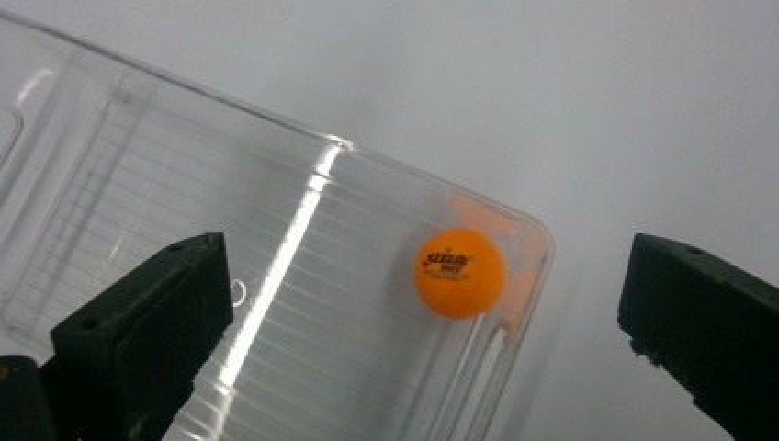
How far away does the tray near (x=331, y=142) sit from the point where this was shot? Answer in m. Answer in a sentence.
Looking through the camera, the tray near (x=331, y=142) is about 0.225 meters away.
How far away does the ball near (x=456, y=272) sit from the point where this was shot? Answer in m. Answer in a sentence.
Looking through the camera, the ball near (x=456, y=272) is about 0.158 meters away.
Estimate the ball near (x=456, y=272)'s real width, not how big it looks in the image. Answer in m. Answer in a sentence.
A grasp on the ball near (x=456, y=272) requires a jaw opening of about 0.038 meters.
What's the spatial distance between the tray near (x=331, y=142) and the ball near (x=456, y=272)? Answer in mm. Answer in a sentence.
The direct distance between the tray near (x=331, y=142) and the ball near (x=456, y=272) works out to 111 millimeters.
